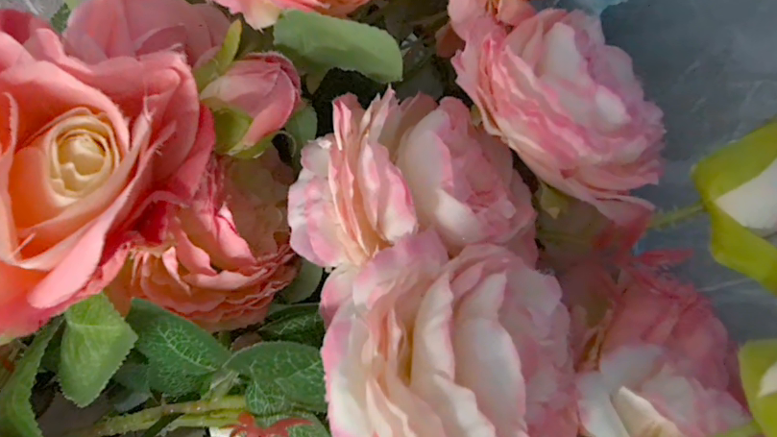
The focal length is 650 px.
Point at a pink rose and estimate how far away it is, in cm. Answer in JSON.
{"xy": [450, 410], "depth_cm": 14.2}
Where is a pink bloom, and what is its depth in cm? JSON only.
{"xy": [553, 86], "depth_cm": 17.3}
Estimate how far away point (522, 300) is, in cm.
16.0
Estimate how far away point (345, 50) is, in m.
0.19
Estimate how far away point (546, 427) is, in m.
0.15
